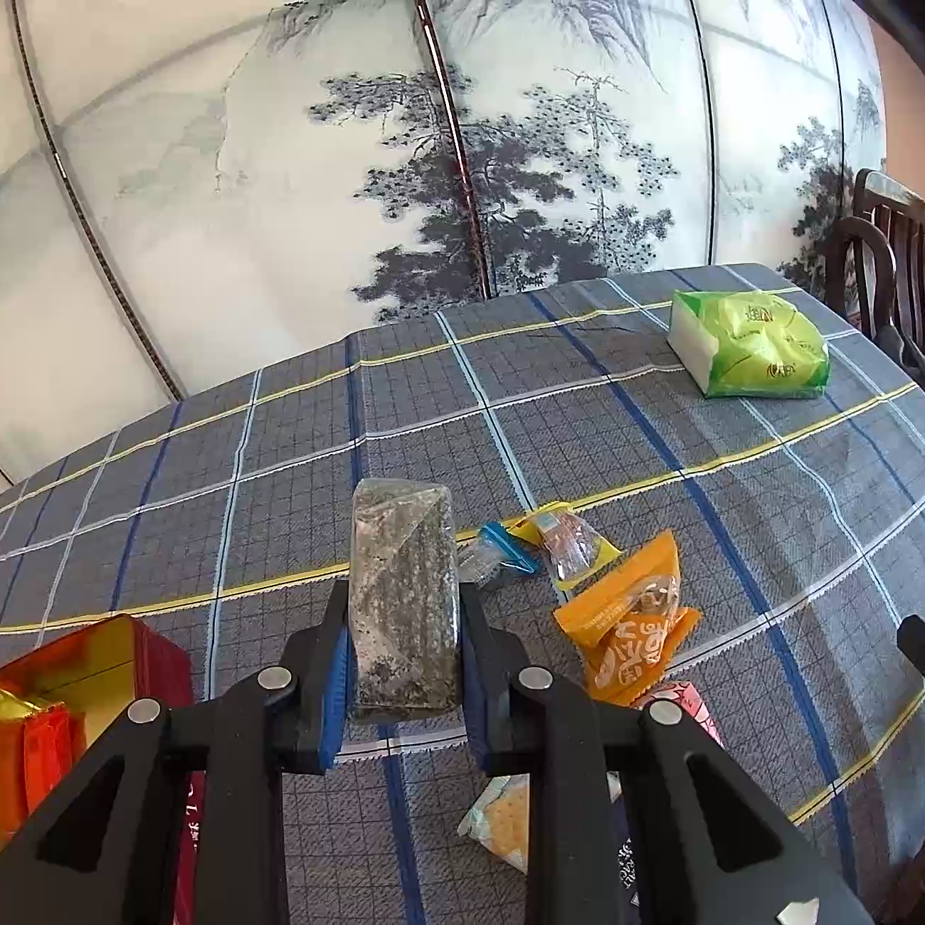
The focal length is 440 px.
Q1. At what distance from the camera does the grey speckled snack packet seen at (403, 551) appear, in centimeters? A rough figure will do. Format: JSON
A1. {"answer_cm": 10}

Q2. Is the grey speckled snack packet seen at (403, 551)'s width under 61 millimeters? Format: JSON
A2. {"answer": true}

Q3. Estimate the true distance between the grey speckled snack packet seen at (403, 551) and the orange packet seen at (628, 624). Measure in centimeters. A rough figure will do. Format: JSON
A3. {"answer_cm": 12}

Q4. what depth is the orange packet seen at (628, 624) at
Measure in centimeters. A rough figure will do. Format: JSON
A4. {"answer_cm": 17}

